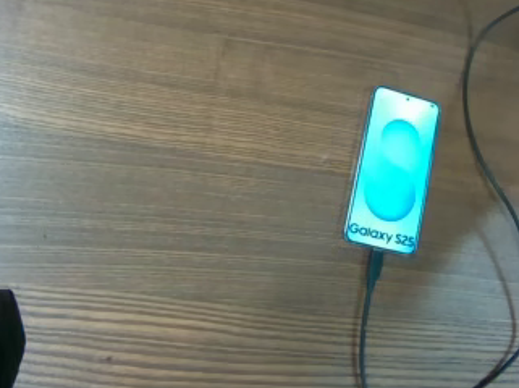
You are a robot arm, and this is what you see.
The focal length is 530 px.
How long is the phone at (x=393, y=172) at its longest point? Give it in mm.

143

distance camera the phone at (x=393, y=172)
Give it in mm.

482

